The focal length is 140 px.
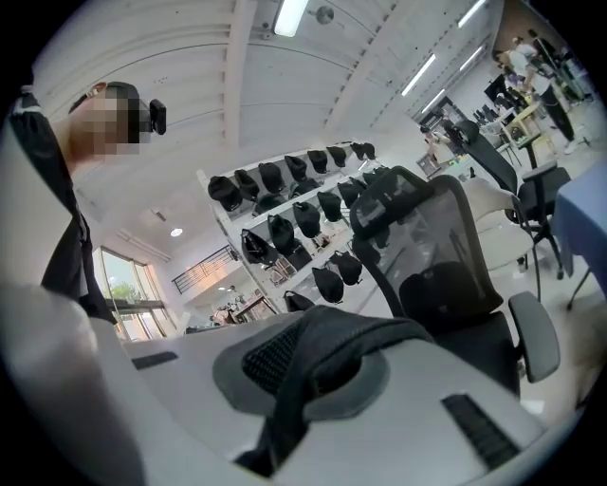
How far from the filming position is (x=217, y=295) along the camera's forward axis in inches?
222.74

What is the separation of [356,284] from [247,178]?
3.361ft

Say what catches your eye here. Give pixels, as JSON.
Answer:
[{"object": "bag", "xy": [322, 346]}]

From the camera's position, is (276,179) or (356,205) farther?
(276,179)

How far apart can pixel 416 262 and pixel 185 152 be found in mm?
2372

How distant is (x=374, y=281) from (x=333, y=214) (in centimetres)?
58.2

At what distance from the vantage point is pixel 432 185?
0.37 m

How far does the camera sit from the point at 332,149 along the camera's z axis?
1305mm

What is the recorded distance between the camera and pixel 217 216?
0.82 meters

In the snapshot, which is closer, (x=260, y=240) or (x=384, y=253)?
(x=384, y=253)

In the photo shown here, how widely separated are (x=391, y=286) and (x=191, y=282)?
738.7 cm

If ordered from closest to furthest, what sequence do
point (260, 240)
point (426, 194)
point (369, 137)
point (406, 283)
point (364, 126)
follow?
1. point (426, 194)
2. point (406, 283)
3. point (260, 240)
4. point (364, 126)
5. point (369, 137)

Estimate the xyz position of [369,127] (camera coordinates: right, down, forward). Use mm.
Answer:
(1871, -3350, 3351)

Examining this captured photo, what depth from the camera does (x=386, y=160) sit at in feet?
14.03

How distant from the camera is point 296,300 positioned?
69.8 cm

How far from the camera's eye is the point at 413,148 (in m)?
3.61

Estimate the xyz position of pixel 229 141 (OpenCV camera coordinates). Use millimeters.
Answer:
(-999, -1321, 1543)

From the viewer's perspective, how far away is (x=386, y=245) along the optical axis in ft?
1.94
